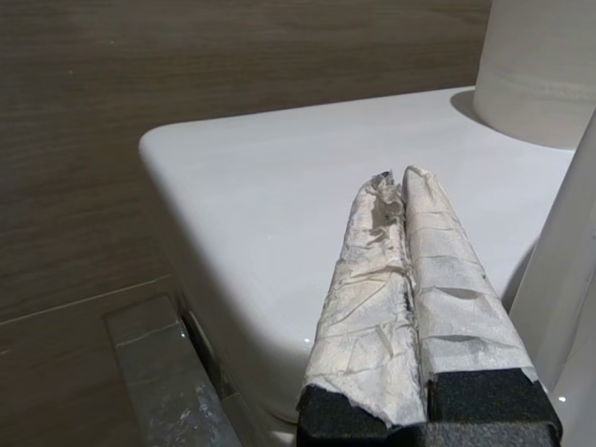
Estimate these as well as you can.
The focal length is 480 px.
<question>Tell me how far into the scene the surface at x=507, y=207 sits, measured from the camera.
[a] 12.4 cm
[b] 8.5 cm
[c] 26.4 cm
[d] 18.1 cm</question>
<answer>d</answer>
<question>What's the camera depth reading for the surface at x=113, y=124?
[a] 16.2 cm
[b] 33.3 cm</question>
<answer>b</answer>
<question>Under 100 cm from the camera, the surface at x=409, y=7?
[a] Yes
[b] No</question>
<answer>a</answer>
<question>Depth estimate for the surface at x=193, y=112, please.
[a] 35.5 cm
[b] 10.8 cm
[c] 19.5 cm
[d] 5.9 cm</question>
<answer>a</answer>
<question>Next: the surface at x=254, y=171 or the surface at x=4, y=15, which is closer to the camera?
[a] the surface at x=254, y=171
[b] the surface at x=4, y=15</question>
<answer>a</answer>
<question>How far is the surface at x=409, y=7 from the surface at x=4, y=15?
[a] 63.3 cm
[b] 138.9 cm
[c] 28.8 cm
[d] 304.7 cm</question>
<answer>c</answer>
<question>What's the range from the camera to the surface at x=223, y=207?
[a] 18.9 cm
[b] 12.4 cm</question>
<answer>a</answer>
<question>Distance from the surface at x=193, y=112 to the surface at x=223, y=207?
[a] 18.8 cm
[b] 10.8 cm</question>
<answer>a</answer>
